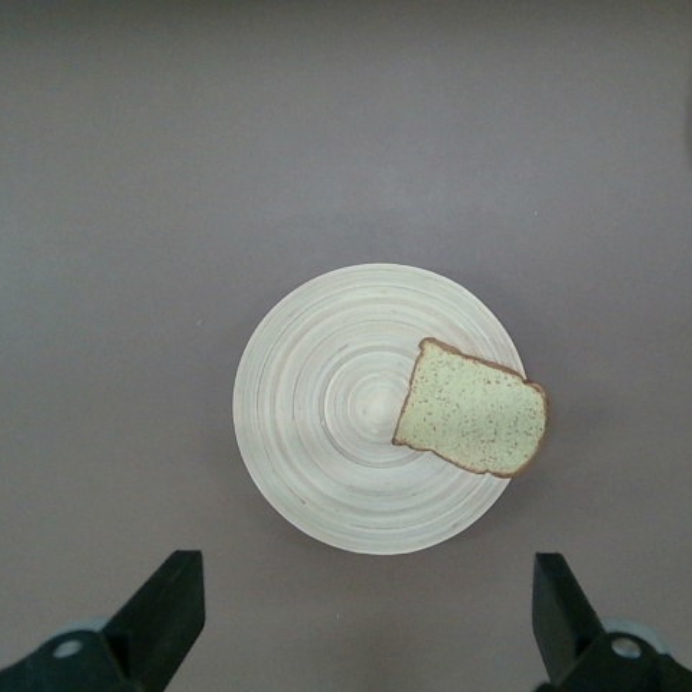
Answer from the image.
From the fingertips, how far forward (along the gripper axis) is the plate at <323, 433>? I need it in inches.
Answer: The plate at <323, 433>: 16.9 in.
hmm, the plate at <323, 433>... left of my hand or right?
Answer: The answer is left.
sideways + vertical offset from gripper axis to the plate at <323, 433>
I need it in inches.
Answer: Shift 3.1 in left and 2.4 in down.
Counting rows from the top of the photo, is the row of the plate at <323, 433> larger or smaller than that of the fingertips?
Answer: The row number is smaller for the plate at <323, 433>.
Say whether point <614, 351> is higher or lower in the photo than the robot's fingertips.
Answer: Point <614, 351> is higher in the photo.
